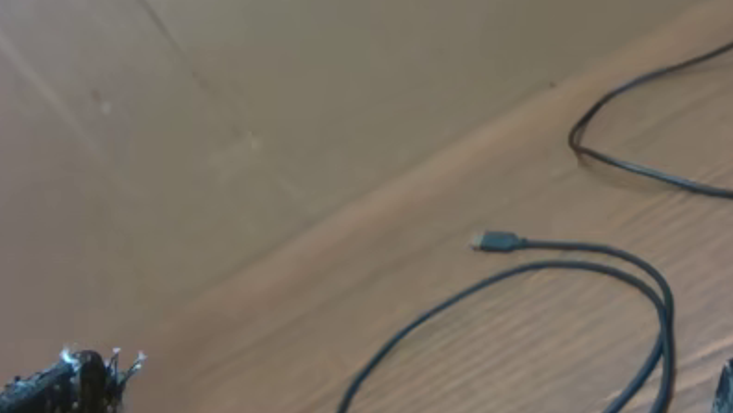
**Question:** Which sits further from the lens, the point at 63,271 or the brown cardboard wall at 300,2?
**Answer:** Looks like the point at 63,271.

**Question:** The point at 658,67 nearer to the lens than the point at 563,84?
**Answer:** yep

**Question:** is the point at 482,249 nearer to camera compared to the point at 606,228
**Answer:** nope

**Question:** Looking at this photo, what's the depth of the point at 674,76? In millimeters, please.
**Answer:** The camera is 470 mm from the point at 674,76.

